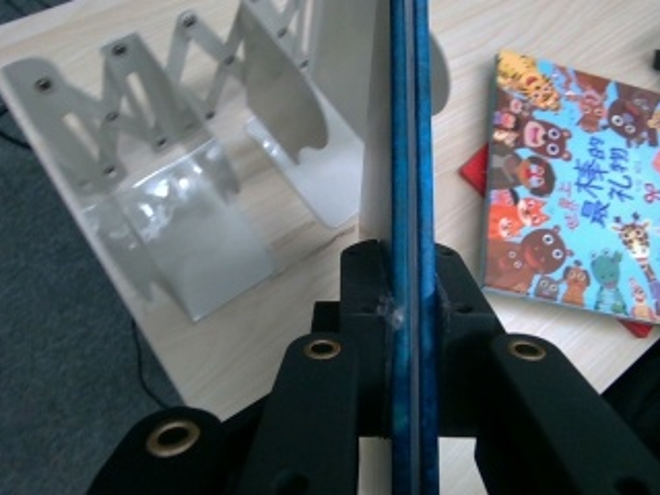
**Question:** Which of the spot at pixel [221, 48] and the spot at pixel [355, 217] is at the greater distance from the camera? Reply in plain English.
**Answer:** The farther one is the spot at pixel [355, 217].

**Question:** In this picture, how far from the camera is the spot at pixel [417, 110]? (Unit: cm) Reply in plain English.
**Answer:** Roughly 9.1 cm.

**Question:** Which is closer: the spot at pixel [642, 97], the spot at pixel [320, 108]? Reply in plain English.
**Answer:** the spot at pixel [320, 108]

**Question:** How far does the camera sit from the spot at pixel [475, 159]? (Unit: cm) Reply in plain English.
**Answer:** 45.0 cm from the camera.

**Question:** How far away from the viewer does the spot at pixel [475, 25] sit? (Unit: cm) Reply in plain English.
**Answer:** The depth is 50.9 cm.

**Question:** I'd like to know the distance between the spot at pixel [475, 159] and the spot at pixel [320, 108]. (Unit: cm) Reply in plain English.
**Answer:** approx 21.6 cm

